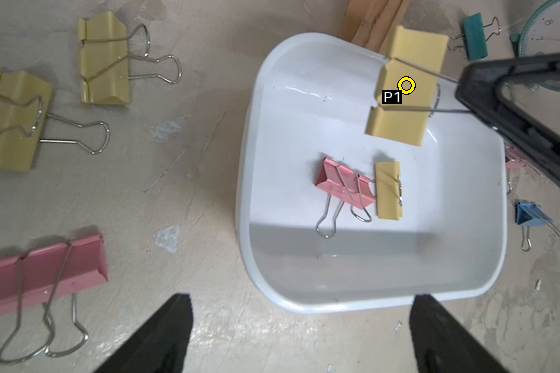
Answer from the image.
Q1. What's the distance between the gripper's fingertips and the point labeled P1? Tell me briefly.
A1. The point labeled P1 is 0.102 metres away.

